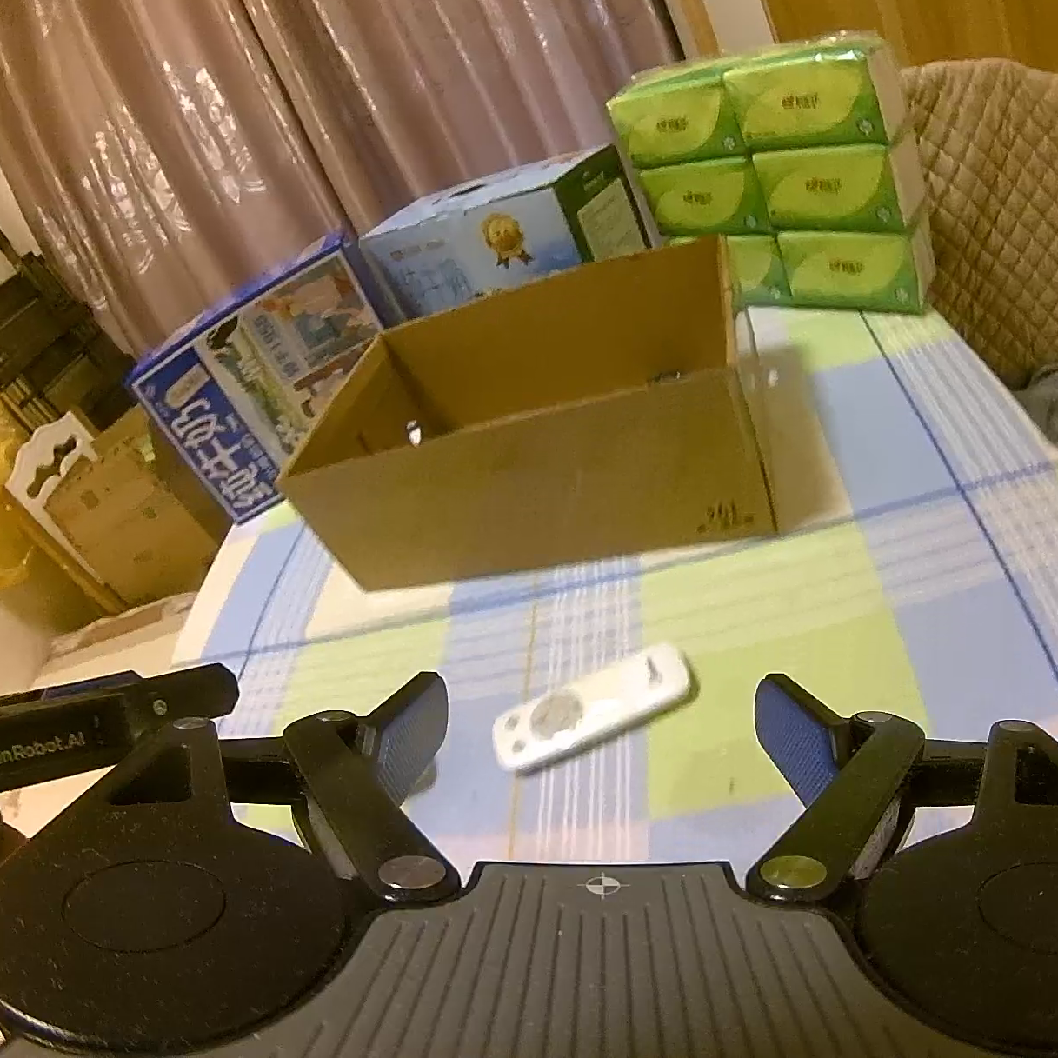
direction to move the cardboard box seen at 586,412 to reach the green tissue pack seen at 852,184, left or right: right
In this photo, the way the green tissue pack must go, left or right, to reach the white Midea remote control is left.
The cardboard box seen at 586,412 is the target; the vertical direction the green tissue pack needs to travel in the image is down.
